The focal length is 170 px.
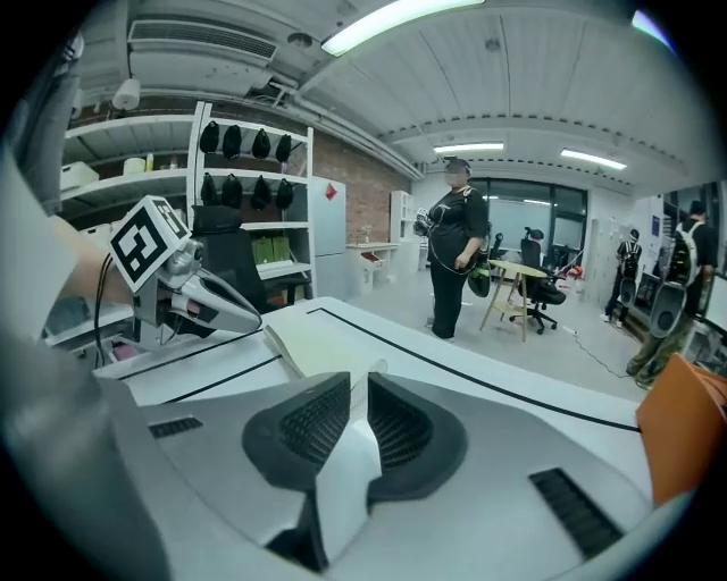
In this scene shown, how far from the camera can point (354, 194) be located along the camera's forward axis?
111.64 inches

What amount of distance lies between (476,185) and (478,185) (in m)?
0.06

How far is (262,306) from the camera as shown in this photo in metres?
0.98

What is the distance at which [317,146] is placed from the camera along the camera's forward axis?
2.06 meters

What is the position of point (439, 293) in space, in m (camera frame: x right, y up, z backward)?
(0.619, -0.041, -1.334)

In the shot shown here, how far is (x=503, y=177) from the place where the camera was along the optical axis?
9.680 ft

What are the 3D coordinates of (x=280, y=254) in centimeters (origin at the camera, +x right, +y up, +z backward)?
(-86.5, 34.9, -165.6)

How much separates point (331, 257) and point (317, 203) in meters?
0.62

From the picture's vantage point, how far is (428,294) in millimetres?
2647

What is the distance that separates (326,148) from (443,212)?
224.7 cm

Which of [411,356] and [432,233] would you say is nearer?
[411,356]

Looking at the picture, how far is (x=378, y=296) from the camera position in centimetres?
256.5

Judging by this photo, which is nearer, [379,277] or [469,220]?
[469,220]

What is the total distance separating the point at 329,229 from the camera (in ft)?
6.16

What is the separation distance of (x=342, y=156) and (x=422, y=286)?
8.753 feet

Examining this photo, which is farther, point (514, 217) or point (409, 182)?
point (409, 182)

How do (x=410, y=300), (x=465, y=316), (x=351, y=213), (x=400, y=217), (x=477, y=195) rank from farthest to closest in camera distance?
(x=400, y=217), (x=351, y=213), (x=410, y=300), (x=465, y=316), (x=477, y=195)

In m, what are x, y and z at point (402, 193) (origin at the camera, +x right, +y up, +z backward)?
(0.888, 2.150, -3.531)

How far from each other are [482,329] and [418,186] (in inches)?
163.93

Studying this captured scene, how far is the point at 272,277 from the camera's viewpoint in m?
1.45

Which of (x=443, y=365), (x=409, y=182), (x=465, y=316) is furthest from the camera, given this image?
(x=409, y=182)

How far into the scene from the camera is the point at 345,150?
8.066 ft

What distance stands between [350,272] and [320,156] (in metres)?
1.85
